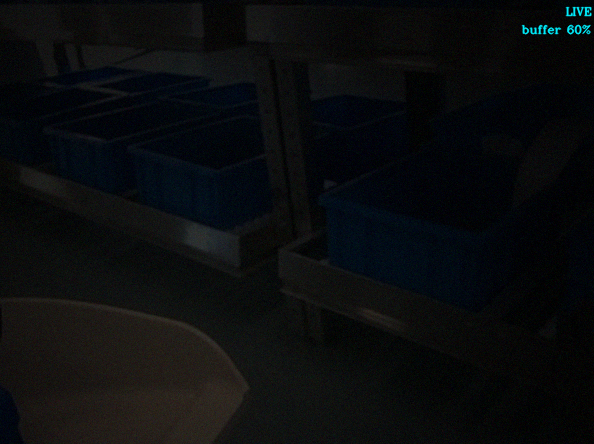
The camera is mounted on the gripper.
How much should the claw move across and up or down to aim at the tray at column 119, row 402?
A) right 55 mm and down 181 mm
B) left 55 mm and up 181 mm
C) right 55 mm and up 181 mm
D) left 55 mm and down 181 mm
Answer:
D)
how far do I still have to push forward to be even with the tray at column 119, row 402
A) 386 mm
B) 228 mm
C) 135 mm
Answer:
C)
